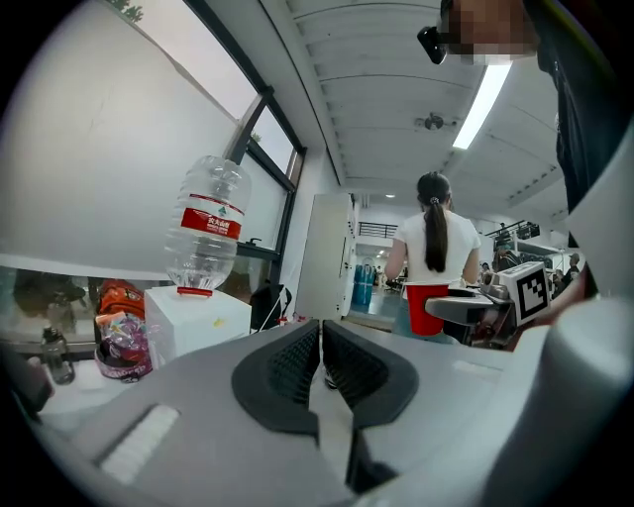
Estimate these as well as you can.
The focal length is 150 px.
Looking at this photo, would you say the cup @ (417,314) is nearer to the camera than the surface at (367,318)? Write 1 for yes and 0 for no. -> 1
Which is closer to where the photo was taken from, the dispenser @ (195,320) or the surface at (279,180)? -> The dispenser @ (195,320)
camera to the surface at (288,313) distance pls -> ~4.7 feet
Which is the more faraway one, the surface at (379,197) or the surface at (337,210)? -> The surface at (379,197)
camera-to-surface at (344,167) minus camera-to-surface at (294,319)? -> ~3.5 feet
